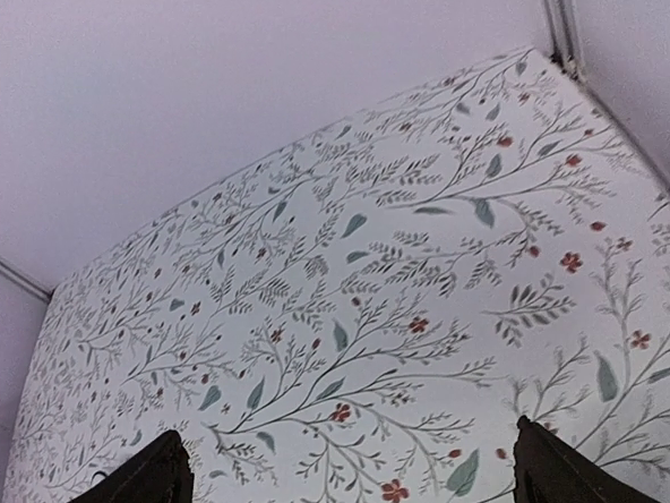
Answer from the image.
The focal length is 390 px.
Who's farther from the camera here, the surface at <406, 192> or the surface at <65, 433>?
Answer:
Probably the surface at <65, 433>.
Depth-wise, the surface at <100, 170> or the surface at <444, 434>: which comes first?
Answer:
That would be the surface at <444, 434>.
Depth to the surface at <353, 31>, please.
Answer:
Somewhere near 16.4 inches.
